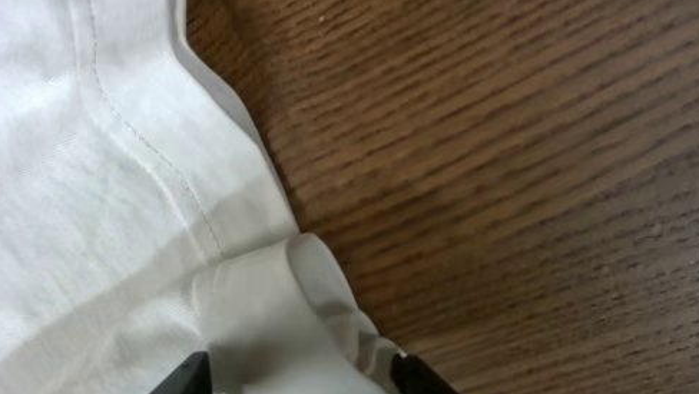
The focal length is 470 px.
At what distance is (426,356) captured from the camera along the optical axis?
10.8cm

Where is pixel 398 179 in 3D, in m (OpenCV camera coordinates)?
(0.010, -0.004, 0.101)

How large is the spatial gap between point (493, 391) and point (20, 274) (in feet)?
0.405

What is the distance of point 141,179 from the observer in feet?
0.345

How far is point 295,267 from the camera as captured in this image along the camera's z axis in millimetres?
89

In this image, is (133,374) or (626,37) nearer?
(626,37)

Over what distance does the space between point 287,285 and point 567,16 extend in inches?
2.89

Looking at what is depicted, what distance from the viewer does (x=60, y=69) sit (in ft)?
0.332

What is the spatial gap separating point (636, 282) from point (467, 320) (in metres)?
0.035

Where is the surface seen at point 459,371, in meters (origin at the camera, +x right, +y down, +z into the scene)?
(0.025, 0.040, 0.108)

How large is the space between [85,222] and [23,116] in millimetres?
29

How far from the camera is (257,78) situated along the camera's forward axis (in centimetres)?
10.0

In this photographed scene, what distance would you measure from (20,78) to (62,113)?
0.014 meters

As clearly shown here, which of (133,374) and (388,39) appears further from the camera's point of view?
(133,374)

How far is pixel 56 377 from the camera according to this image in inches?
4.79

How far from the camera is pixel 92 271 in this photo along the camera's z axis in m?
0.113

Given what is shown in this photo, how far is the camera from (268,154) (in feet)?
0.338

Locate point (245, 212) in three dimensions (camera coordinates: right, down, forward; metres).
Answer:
(-0.024, 0.004, 0.106)

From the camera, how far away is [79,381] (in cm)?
12.0
